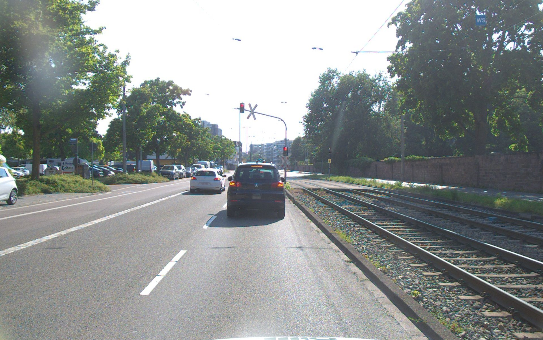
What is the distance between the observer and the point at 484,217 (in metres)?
15.0

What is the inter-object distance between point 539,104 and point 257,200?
75.0 ft

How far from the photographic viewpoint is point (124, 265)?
7.06m

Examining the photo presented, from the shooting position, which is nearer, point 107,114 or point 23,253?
point 23,253

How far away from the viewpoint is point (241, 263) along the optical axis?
738cm

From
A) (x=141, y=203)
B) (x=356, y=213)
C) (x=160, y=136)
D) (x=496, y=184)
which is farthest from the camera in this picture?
(x=160, y=136)

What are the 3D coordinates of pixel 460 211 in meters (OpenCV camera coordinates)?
(6.75, 1.55, 16.67)

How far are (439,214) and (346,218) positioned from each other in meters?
3.45

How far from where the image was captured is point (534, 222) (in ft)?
41.2

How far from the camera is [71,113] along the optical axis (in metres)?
28.0

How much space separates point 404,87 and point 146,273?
30.5 metres

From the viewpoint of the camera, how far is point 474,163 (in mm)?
30484

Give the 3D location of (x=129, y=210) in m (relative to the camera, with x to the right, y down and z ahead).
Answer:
(-4.86, 1.37, 15.19)

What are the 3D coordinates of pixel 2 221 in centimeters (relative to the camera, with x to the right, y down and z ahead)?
(-767, 145, 1282)

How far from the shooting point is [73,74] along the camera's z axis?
95.4 ft

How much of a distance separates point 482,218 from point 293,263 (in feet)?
31.1

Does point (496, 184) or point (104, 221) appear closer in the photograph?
point (104, 221)

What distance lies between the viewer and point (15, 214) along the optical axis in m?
14.9

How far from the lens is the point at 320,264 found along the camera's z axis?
7239 millimetres

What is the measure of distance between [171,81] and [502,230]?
50.9m

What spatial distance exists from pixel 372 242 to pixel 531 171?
1851 cm

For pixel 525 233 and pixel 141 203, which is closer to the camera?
pixel 525 233

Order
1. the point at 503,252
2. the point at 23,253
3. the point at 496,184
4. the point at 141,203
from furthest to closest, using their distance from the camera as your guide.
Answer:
1. the point at 496,184
2. the point at 141,203
3. the point at 503,252
4. the point at 23,253
